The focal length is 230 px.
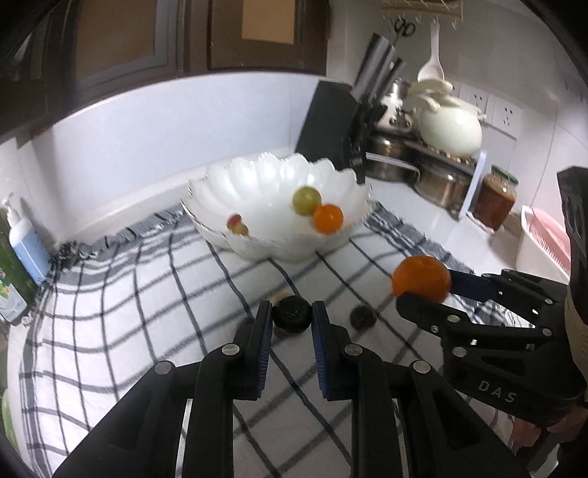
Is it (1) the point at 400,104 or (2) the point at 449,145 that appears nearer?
(2) the point at 449,145

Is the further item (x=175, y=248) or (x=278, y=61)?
(x=278, y=61)

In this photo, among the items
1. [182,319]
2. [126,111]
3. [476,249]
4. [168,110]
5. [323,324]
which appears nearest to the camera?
[323,324]

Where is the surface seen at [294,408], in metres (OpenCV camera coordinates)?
(0.003, 0.137, 0.161)

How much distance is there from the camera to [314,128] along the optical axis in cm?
41.4

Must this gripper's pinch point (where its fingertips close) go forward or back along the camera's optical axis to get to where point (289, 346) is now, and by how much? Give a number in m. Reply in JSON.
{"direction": "forward", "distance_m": 0.079}

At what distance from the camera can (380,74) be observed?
0.278 metres

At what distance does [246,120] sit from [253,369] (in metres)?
0.476

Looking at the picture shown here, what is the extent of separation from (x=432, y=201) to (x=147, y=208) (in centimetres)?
61.8

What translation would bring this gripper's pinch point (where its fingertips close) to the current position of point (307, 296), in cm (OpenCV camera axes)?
(1.8, 1.9, 12.7)

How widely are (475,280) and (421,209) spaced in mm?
364

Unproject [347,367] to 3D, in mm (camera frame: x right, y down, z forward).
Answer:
(20, 42, 70)

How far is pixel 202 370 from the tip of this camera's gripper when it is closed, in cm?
7.4

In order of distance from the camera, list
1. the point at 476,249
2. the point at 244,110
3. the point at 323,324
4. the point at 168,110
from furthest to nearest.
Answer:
1. the point at 244,110
2. the point at 476,249
3. the point at 168,110
4. the point at 323,324

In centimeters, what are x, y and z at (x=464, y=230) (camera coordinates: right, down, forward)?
(37.5, -4.2, 38.4)

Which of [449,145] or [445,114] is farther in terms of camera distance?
[449,145]

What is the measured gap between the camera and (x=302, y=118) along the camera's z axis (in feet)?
1.636

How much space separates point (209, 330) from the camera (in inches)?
8.55

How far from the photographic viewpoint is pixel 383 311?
241mm

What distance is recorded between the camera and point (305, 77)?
427 mm

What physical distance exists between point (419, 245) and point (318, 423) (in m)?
0.304

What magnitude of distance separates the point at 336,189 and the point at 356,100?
0.168 metres

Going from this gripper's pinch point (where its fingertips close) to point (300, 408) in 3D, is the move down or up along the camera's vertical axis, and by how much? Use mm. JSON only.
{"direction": "down", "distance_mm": 103}

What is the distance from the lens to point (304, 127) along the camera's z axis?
0.434m

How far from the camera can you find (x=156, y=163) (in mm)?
347

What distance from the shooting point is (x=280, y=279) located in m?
0.277

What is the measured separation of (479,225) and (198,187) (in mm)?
610
